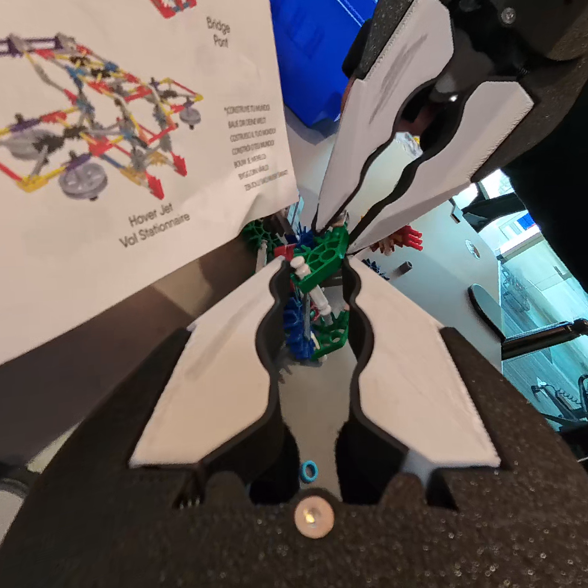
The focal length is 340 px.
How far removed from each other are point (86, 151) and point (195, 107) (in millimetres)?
34

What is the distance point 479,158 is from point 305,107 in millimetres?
265

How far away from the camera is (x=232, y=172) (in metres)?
0.109

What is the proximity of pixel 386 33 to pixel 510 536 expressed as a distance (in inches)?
6.43

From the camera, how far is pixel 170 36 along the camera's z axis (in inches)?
3.26

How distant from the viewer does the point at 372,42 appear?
134 mm

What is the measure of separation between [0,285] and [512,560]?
87 mm

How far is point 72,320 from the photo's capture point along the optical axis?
7.0cm

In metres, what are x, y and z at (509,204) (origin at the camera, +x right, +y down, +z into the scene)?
(1.179, -0.491, 1.785)

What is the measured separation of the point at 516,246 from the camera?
3.779m

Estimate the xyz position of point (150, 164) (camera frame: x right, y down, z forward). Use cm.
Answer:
(-3.2, -3.0, 8.3)

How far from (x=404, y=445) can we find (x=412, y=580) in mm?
22

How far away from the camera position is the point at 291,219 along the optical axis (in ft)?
0.633

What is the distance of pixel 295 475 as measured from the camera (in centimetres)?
17.1

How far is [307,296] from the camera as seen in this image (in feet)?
0.627

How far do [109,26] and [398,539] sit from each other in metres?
0.103

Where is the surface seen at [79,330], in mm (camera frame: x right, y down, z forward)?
(-88, 15, 151)

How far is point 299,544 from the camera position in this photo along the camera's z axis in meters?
0.048
